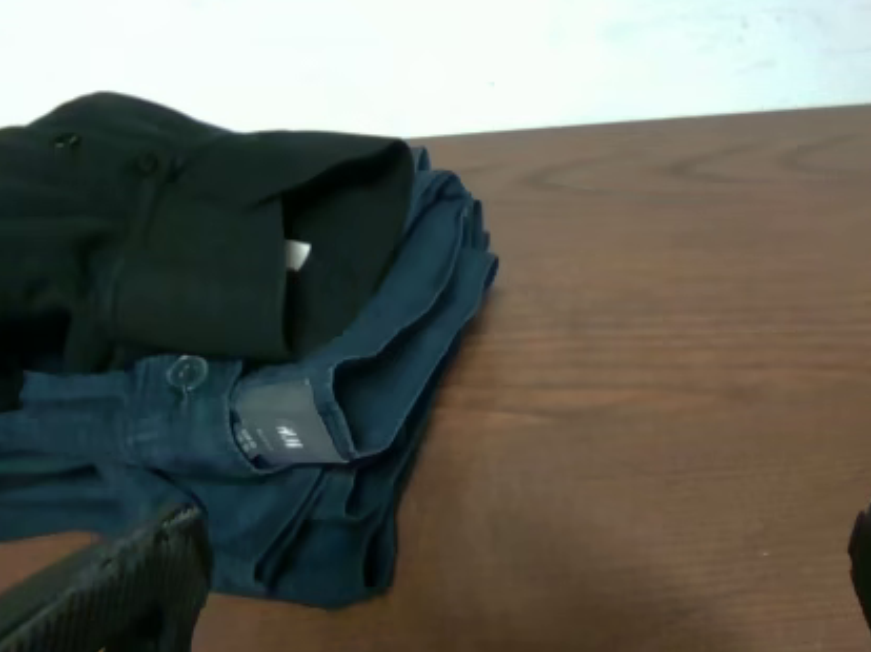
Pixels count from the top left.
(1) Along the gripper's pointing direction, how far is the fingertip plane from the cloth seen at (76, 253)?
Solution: Around 0.173 meters forward.
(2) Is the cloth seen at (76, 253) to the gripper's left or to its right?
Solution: That's left.
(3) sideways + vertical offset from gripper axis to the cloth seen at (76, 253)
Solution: You'd move 0.177 meters left and 0.030 meters down.
